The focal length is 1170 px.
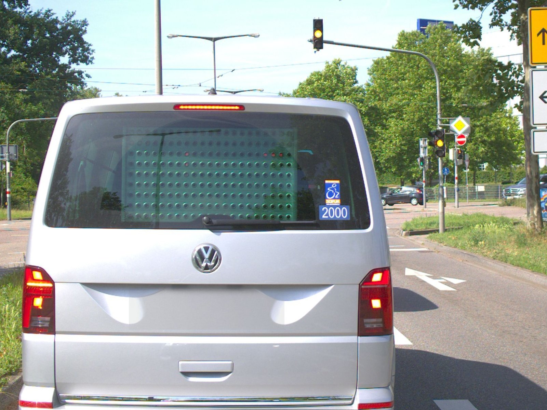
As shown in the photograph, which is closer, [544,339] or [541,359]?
[541,359]

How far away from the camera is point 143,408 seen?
17.8 feet

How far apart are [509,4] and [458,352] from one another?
17415 mm

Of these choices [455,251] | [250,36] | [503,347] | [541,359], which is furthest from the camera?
[250,36]

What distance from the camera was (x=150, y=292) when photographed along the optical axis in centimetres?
537

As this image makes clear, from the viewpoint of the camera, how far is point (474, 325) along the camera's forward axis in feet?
42.8

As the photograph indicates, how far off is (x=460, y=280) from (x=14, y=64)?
61445 millimetres

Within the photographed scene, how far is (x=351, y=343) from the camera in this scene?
17.7ft

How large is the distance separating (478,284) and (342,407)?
45.0ft

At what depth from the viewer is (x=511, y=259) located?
874 inches

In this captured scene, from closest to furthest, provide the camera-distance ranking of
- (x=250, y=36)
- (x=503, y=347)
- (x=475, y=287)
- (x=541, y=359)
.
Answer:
(x=541, y=359) < (x=503, y=347) < (x=475, y=287) < (x=250, y=36)

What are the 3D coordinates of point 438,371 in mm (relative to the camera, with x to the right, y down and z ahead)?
(1359, 1366, 9657)

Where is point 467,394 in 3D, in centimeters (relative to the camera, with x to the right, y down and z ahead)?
(143, 139, 862)

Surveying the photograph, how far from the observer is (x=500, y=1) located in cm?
2944

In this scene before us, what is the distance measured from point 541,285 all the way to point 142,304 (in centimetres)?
1408

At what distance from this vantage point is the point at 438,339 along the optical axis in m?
11.8

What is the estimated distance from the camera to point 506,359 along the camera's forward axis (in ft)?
34.3

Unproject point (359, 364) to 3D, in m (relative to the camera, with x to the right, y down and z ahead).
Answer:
(0.40, 0.73, 5.44)

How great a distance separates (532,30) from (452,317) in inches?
570

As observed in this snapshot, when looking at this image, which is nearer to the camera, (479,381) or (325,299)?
(325,299)

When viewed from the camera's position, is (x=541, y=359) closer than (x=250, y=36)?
Yes

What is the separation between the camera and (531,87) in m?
27.1

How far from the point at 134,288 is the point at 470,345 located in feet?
21.8
